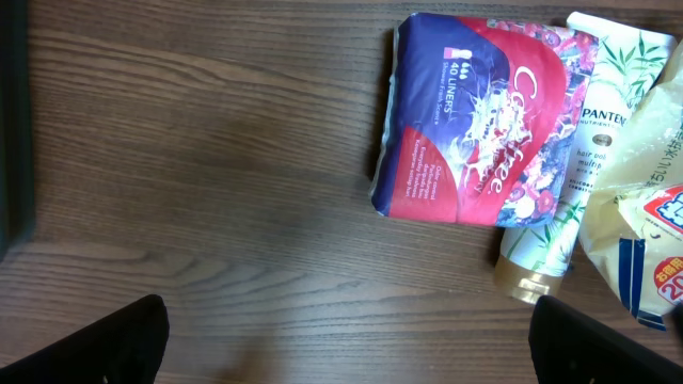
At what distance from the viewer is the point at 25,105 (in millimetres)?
254

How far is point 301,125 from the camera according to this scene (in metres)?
0.270

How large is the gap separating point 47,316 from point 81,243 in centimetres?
8.1

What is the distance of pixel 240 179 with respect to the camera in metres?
0.279

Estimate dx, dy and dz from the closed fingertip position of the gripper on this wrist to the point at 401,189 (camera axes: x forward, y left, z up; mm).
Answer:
(133, -40, 36)

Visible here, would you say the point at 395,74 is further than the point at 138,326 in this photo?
Yes

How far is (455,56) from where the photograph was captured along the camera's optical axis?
0.207 meters

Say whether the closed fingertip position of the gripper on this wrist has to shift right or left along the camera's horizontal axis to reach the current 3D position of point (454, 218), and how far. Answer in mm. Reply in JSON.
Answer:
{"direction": "right", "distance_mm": 77}

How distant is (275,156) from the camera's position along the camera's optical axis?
27.6cm

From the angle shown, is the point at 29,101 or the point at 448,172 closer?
the point at 448,172

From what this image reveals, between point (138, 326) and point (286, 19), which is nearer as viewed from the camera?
point (138, 326)

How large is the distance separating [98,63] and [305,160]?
0.167m

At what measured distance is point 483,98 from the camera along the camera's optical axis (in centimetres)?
21.1

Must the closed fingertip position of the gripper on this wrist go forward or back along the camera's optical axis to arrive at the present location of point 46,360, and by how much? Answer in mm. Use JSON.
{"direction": "back", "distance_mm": 32}

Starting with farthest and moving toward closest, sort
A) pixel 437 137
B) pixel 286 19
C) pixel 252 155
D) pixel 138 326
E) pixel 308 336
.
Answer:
pixel 308 336 > pixel 252 155 > pixel 286 19 > pixel 437 137 > pixel 138 326

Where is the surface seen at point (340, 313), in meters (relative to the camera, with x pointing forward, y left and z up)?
(0.315, 0.001, -0.109)

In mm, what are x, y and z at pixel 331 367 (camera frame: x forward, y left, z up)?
(329, 11, -167)

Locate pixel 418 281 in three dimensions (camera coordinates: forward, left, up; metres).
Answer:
(0.310, -0.068, -0.079)

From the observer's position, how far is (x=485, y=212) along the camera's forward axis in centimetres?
23.4

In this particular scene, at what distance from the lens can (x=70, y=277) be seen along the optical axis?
0.969 feet

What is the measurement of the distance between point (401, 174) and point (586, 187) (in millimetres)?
130

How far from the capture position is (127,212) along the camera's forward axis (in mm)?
283

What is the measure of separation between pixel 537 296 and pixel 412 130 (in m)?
0.163

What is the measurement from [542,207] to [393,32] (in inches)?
6.40

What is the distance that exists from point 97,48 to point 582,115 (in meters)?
0.345

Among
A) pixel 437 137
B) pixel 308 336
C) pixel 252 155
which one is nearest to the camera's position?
pixel 437 137

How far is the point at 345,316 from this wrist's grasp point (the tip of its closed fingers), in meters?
0.234
